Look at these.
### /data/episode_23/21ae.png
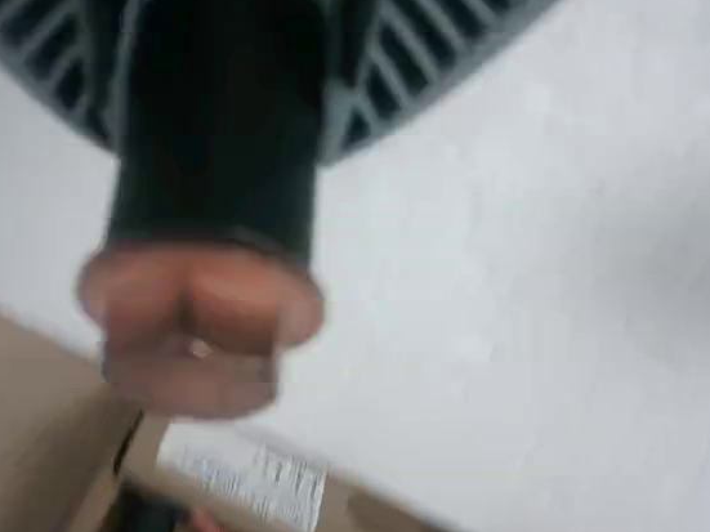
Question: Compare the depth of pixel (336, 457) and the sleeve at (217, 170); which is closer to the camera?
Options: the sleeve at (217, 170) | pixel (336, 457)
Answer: the sleeve at (217, 170)

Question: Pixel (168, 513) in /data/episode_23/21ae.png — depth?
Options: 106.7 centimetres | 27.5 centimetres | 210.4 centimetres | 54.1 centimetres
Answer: 27.5 centimetres

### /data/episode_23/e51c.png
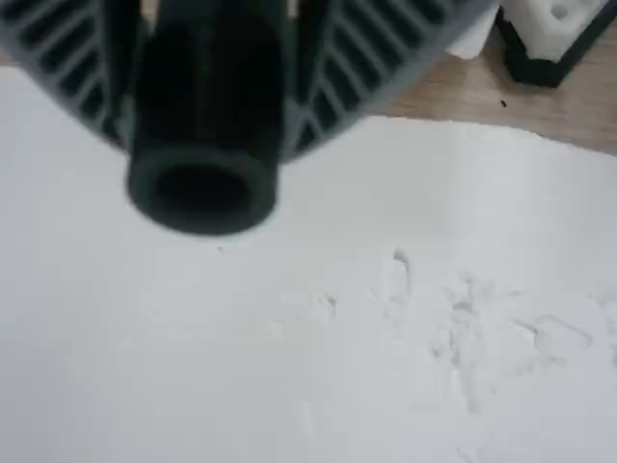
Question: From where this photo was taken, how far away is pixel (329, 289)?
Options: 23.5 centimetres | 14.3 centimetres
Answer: 23.5 centimetres

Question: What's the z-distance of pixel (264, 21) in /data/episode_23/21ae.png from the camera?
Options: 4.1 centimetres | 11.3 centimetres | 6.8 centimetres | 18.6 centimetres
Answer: 11.3 centimetres

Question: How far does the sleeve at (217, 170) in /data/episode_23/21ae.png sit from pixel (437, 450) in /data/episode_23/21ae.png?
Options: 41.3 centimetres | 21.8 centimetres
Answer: 21.8 centimetres

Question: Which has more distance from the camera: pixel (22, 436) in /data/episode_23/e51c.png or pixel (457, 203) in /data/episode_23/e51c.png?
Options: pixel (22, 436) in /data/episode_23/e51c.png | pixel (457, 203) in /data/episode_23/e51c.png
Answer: pixel (22, 436) in /data/episode_23/e51c.png

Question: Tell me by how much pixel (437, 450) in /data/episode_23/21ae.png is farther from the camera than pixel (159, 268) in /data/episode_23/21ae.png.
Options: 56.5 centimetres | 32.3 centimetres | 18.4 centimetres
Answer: 18.4 centimetres

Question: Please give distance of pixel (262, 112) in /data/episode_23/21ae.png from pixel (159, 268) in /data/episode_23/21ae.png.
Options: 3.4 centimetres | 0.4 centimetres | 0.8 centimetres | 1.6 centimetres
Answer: 3.4 centimetres

